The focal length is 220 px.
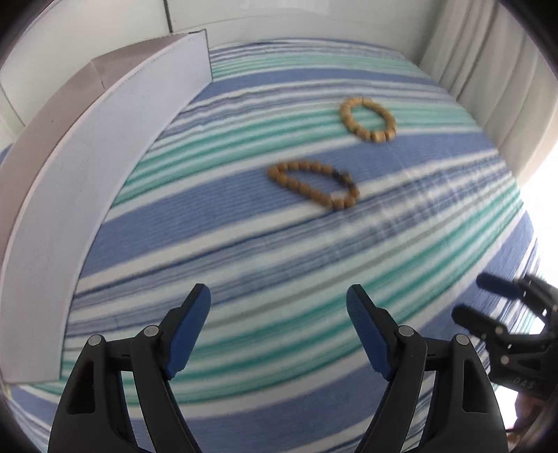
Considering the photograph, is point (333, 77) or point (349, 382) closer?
point (349, 382)

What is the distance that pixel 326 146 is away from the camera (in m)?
0.223

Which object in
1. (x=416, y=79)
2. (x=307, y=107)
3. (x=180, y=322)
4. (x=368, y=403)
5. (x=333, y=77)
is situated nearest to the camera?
(x=180, y=322)

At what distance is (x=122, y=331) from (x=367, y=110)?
1.287 feet

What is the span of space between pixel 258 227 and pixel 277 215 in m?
0.020

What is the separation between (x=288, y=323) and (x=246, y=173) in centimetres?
14.3

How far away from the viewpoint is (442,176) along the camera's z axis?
0.215 meters

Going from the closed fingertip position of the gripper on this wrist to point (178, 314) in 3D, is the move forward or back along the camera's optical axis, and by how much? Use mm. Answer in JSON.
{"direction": "back", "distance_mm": 50}

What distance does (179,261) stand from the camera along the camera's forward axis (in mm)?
169

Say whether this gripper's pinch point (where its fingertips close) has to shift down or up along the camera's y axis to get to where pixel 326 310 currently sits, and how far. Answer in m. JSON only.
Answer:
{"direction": "down", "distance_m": 0.029}

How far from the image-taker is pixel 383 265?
17.4 cm

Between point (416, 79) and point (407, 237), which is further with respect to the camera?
point (416, 79)

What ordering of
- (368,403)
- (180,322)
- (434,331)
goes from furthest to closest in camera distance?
(434,331) → (368,403) → (180,322)

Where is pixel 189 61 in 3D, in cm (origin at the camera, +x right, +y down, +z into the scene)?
(-11.8, -22.7, 20.4)

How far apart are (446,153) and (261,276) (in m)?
0.316

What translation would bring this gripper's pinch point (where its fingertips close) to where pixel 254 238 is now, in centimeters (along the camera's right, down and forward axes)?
(-1.9, -2.8, 4.9)

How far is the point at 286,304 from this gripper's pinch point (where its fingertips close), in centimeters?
3.8

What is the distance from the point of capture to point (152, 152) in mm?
215

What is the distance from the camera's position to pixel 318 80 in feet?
0.939

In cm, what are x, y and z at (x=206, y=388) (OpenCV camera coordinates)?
(-5.6, 12.6, 13.1)

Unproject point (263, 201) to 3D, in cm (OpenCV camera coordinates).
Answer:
(-1.3, -2.7, 19.3)

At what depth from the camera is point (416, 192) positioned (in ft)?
0.666

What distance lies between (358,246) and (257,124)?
0.177 meters

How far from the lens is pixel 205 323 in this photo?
151 mm

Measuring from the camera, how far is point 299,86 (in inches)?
10.76

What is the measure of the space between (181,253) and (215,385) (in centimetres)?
11.4

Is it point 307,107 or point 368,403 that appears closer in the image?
point 368,403
